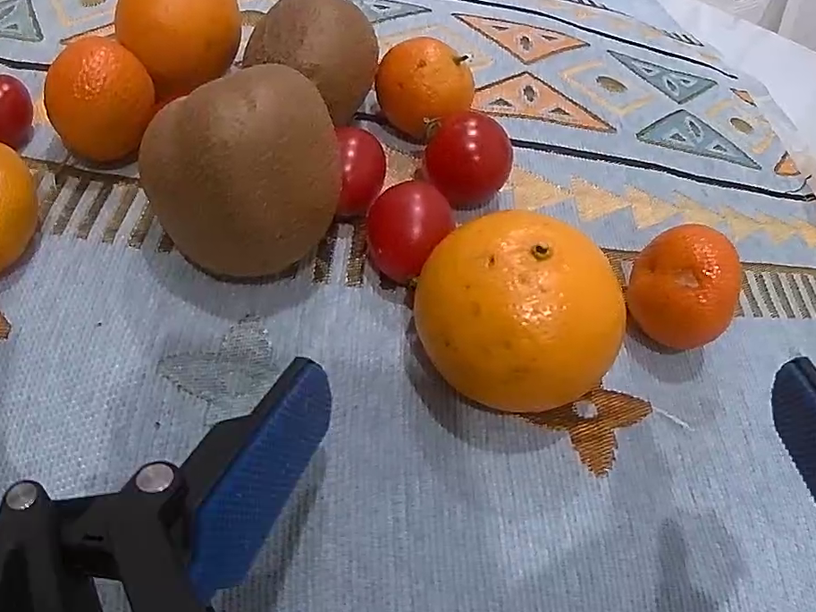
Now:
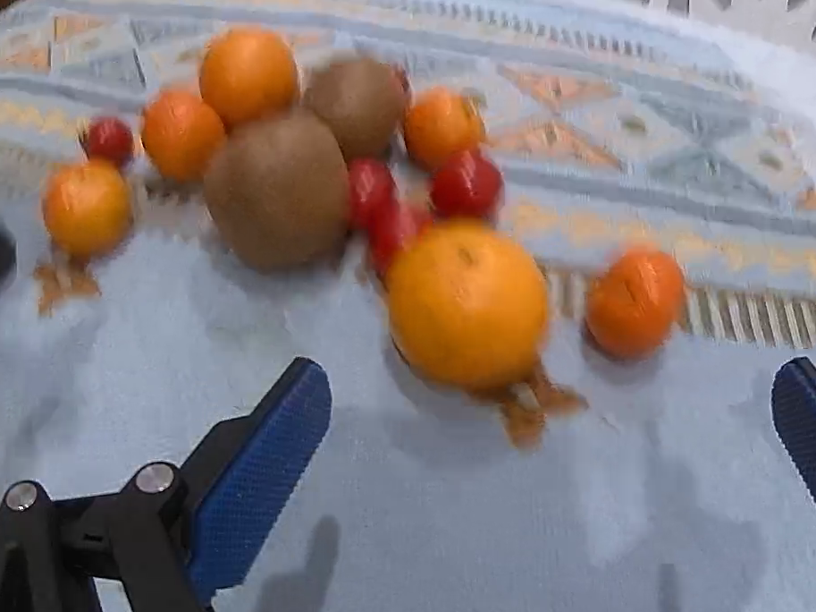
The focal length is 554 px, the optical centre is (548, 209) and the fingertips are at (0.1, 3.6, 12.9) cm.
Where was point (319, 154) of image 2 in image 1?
[307, 115]
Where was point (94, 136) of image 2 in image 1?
out of view
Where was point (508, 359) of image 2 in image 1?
[585, 366]
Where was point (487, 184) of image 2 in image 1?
[495, 150]
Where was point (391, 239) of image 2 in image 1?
[399, 224]
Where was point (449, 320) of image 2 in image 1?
[518, 325]
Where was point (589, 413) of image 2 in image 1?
[655, 418]
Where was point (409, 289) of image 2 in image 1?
[453, 289]
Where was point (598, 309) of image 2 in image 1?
[645, 295]
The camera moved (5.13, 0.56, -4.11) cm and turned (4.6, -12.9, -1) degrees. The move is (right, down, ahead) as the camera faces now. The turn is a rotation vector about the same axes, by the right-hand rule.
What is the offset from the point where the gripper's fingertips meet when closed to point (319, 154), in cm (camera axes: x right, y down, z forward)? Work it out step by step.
Match in image 1: (307, 115)
Lens distortion: significant, but it mostly cancels in the depth
Corrected for the turn = (307, 115) rotated by (-4.6, 12.9, 1) degrees = (447, 162)
Disparity in x = 447 - 319 = 128 px
Pixels from centre = 447 - 548 = -101 px
Depth = (focal length * move right - pixels from centre * move ahead) / disparity = (554 * 5.13 - (-101) * (-4.11)) / 128 = (2842.02 - 415.11) / 128 = 2426.91 / 128 = 19.0 cm
Right of the camera ~ -8.4 cm
Down from the camera ~ -2.0 cm
From the fingertips = (right, down, depth) - fingertips = (-8.4, -2.0, 19.0) - (0.1, 3.6, 12.9) = (-8.5, -5.6, 6.1) cm
Would closing now pinch that exact spot? no
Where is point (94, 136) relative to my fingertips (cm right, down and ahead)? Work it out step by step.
Match in image 1: out of view, so can't triangulate
Estimated depth ~ 19.9 cm
Right of the camera ~ -22.0 cm
Down from the camera ~ -3.6 cm
From the fingertips = (right, down, depth) - fingertips = (-22.0, -3.6, 19.9) - (0.1, 3.6, 12.9) = (-22.1, -7.2, 7.0) cm
Would closing now pinch that exact spot? no
